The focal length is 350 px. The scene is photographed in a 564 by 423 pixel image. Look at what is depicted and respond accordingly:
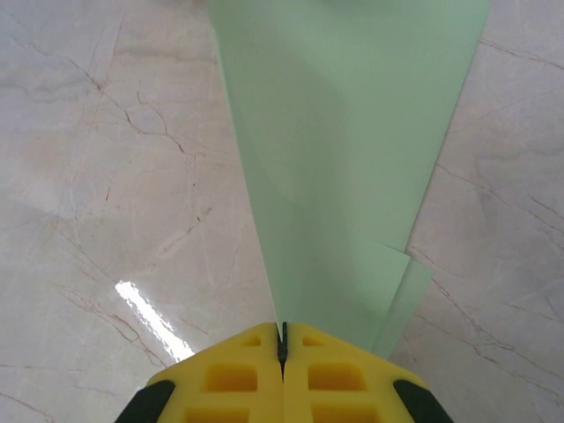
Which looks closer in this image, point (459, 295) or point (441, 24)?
point (459, 295)

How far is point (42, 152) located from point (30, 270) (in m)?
0.050

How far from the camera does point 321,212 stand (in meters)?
0.120

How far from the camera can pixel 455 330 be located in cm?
10.7

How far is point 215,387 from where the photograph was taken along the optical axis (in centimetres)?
7.1

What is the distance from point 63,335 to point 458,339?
13.6cm

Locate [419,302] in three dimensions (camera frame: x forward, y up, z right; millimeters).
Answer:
(110, -29, 45)

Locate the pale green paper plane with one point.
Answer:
(343, 132)

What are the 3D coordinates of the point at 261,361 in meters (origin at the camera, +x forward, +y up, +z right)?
(0.070, -0.030, -0.003)

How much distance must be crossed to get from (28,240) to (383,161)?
0.461 ft

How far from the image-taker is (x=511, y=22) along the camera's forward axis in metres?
0.125

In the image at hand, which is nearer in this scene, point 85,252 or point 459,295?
point 459,295

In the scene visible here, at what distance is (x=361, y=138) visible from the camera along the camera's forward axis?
123mm

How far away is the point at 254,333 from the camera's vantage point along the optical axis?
8.2cm

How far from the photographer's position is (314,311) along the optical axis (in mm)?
113

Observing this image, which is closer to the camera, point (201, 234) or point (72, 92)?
point (201, 234)

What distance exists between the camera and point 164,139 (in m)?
0.137

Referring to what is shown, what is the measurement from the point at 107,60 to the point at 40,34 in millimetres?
40
